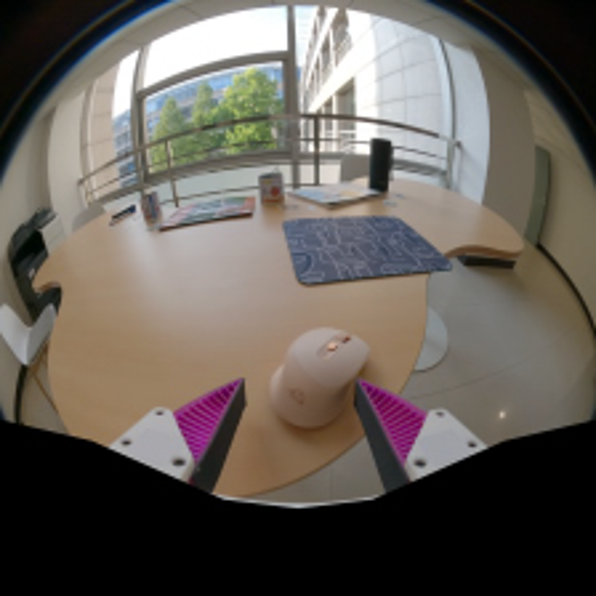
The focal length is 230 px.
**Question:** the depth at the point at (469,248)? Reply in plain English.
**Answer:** The camera's distance to the point at (469,248) comes out to 45.6 centimeters.

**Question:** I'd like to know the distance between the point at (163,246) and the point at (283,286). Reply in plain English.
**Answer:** distance from the point at (163,246) to the point at (283,286) is roughly 33.8 centimeters

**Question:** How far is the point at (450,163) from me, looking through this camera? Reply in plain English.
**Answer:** Along the camera's viewing axis, the point at (450,163) is 160.0 centimeters out.

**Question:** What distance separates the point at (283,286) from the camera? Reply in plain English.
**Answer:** The distance between the lens and the point at (283,286) is 33.5 centimeters.

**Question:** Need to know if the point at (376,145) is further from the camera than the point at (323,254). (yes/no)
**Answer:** yes

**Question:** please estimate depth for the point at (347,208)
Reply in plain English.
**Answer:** As far as I can tell, the point at (347,208) is 59.7 centimeters from the camera.

